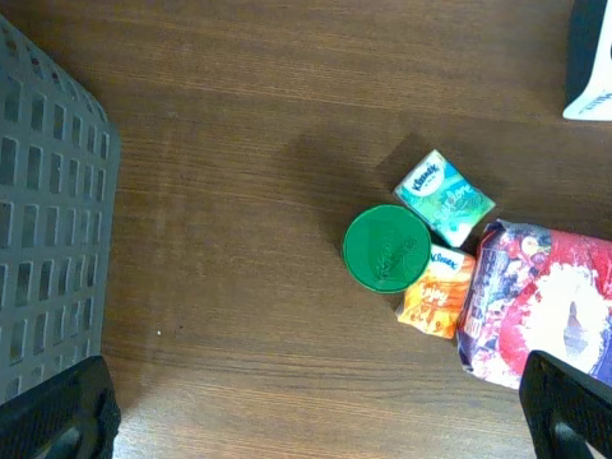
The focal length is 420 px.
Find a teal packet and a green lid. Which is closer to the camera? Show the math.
Teal packet: at (436, 191), depth ≈ 36.0 cm
Green lid: at (388, 244), depth ≈ 31.0 cm
Comparison: 31.0 < 36.0
Closer: green lid
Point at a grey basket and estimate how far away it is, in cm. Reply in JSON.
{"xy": [17, 142], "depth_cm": 25.0}
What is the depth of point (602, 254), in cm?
32.8
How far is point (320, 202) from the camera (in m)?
0.39
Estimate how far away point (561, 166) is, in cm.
38.8
